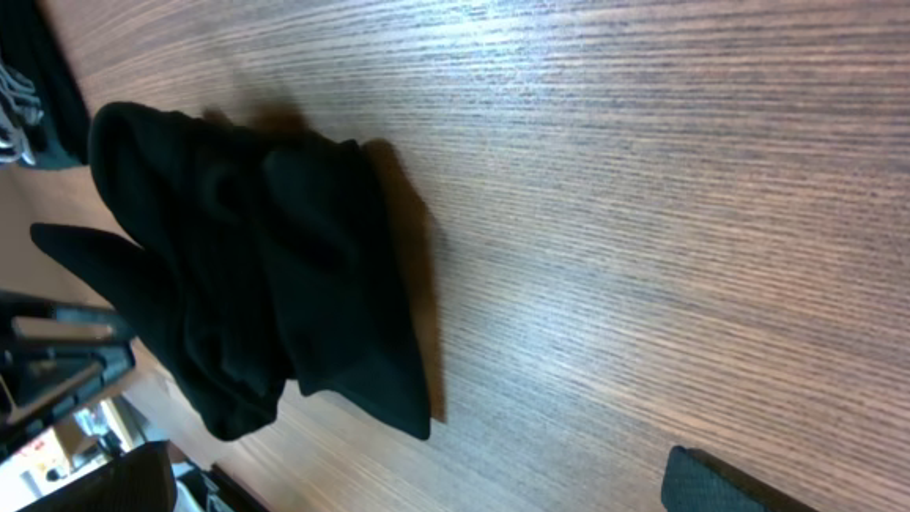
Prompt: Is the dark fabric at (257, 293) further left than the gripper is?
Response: yes

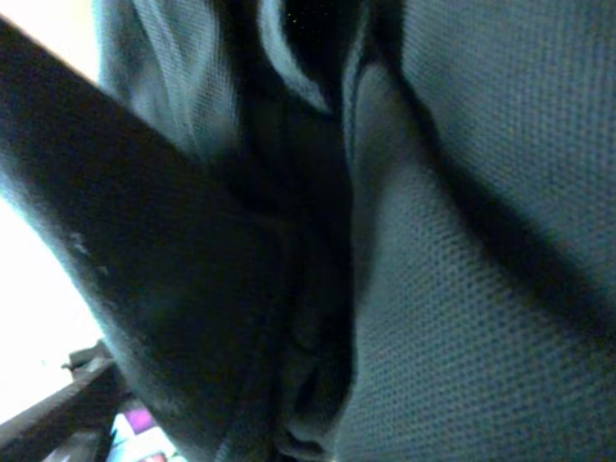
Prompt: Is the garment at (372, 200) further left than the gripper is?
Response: no

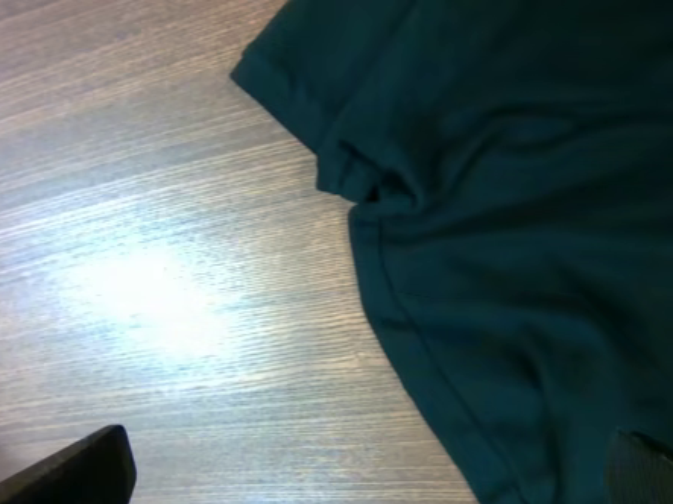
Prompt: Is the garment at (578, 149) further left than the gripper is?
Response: no

